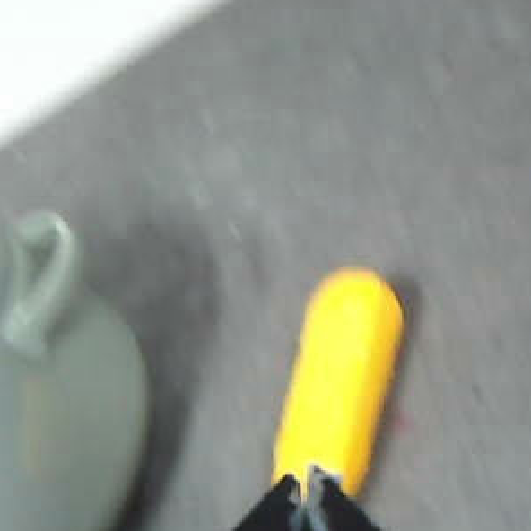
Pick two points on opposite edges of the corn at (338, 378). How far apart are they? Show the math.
Real size ≈ 4.5 cm
Edge pixels: (293, 368), (389, 391)
Apparent size = √((389 - 293)² + (391 - 368)²) = 99 px
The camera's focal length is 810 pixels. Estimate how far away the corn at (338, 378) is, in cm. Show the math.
Depth = focal length × real size / apparent size = 810 × 4.5 / 99 = 36.8 cm
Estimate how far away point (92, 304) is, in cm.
42.4
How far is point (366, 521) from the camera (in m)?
0.111
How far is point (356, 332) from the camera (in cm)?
36.1
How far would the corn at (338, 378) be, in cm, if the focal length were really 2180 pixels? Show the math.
Depth = focal length × real size / apparent size = 2180 × 4.5 / 99 = 99.1 cm
